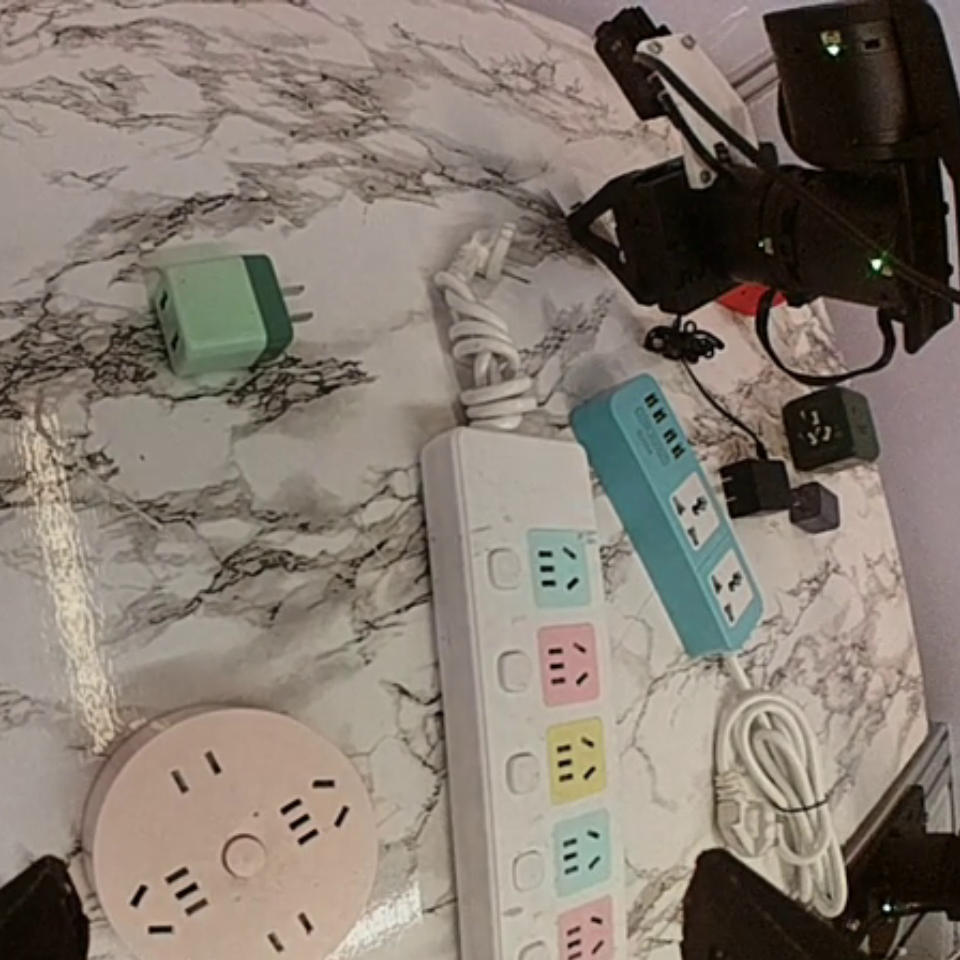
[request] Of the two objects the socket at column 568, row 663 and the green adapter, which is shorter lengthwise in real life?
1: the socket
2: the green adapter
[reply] 1
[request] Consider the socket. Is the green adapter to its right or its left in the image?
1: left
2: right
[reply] 1
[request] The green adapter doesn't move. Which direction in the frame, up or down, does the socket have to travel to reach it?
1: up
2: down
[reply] 1
